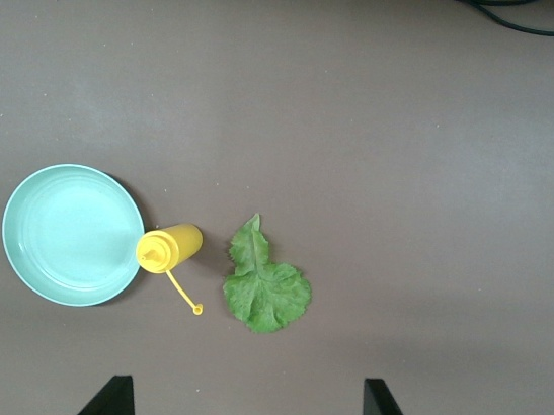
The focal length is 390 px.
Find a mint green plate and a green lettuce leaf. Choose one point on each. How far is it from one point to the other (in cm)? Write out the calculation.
Mint green plate: at (74, 232), depth ≈ 55.8 cm
Green lettuce leaf: at (267, 294), depth ≈ 56.1 cm
Offset across the image ≈ 29.1 cm
Depth offset = 56.1 - 55.8 = 0.3 cm
Straight-line distance = sqrt(offset across the image^2 + depth offset^2) = sqrt(29.1^2 + 0.3^2) = 29.1 cm
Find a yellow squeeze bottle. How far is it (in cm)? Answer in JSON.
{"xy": [161, 248], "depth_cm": 41.3}
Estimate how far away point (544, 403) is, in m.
0.590
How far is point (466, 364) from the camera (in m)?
0.583
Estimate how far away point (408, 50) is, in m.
0.525
